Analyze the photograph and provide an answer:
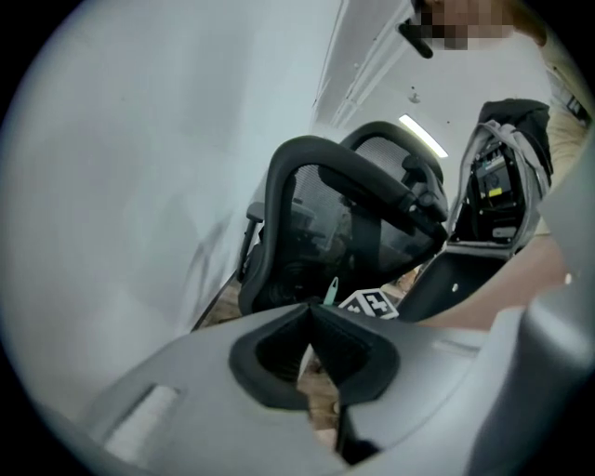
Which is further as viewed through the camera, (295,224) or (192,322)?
(192,322)

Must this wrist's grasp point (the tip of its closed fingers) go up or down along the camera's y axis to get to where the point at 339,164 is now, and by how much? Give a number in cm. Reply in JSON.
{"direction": "up", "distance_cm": 15.5}

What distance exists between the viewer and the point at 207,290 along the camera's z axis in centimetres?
63.9

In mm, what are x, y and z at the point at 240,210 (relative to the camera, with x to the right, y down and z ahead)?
(-360, -155, 776)

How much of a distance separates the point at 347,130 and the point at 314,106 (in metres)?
1.25

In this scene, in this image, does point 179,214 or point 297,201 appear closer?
point 297,201

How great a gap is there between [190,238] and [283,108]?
0.83m

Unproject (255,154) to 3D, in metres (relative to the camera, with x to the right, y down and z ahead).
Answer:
(-0.237, -0.419, 0.637)

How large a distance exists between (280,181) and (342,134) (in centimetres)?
307.7

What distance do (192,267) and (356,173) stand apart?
0.60 m

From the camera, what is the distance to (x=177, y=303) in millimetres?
382

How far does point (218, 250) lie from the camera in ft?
2.14

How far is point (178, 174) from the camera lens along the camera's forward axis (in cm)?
25.0

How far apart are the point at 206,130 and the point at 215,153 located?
87 mm

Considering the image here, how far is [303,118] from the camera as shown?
123.1cm

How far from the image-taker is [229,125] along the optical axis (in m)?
0.34

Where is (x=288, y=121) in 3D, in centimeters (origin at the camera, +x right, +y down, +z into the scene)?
(-9.7, -84.6, 85.4)

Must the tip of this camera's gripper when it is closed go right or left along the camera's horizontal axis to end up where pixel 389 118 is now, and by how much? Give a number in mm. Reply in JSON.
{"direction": "right", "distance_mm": 1740}

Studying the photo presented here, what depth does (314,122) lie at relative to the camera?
212.7cm

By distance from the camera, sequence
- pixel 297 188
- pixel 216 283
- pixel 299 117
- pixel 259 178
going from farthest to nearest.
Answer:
pixel 299 117 > pixel 259 178 > pixel 216 283 > pixel 297 188

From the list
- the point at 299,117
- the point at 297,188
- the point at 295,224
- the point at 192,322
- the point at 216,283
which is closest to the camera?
the point at 297,188

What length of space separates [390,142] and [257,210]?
20.68 inches

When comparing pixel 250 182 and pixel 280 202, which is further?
pixel 250 182

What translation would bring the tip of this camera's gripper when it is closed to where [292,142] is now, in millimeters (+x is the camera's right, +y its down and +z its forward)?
(-22, -190, 71)

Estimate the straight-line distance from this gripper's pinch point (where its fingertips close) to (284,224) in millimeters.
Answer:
207

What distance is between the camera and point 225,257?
0.78 meters

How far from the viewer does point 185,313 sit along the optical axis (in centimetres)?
44.8
